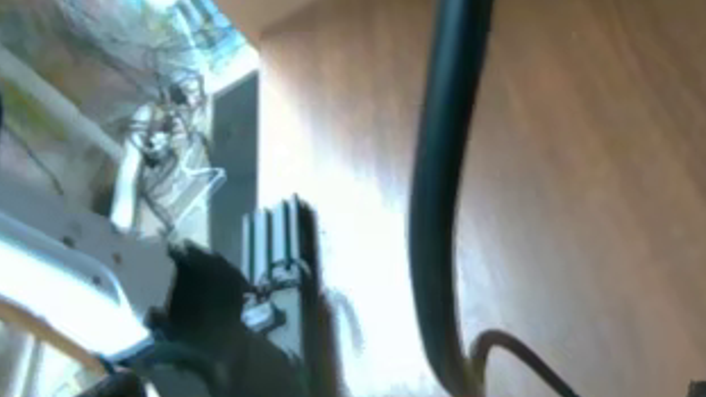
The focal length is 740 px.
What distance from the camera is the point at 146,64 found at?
2.774 metres

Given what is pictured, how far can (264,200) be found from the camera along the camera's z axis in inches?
29.89

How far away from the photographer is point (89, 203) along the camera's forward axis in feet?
8.932

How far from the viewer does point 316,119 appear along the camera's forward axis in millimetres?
795

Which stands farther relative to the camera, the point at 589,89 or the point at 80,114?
the point at 80,114

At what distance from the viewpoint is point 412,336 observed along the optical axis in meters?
0.560

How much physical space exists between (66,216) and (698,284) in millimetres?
386

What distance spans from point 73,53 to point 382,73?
2184 millimetres

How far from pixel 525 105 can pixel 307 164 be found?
23.4cm

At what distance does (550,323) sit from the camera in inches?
19.73

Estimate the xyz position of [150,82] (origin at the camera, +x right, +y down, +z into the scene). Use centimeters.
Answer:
(-74.7, -43.5, 280.5)

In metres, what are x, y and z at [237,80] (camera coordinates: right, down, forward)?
(-0.412, -0.429, 2.689)

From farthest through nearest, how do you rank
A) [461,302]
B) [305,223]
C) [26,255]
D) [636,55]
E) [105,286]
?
[305,223] → [636,55] → [461,302] → [105,286] → [26,255]

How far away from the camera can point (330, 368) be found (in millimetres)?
587

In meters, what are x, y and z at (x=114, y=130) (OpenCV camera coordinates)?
(-0.892, -0.261, 2.861)

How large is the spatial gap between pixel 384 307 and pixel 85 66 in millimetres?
2404

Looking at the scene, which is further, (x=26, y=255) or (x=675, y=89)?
(x=675, y=89)

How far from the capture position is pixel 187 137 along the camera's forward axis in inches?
104.57

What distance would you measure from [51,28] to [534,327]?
250.2 centimetres

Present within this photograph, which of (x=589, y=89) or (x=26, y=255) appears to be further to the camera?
(x=589, y=89)

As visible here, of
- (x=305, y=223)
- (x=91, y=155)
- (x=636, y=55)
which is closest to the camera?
(x=636, y=55)

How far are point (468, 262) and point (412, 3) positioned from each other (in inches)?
14.70

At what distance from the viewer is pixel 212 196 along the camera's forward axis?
2326mm
